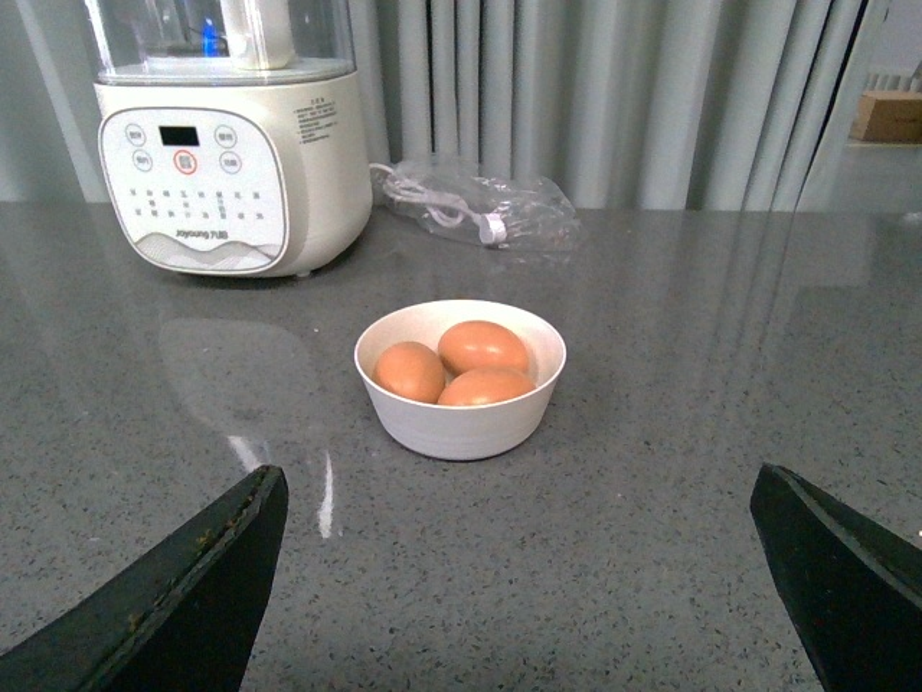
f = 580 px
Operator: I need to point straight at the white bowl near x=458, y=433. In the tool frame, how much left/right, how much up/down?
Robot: left 10 mm, down 110 mm
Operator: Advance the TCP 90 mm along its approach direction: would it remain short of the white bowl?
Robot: yes
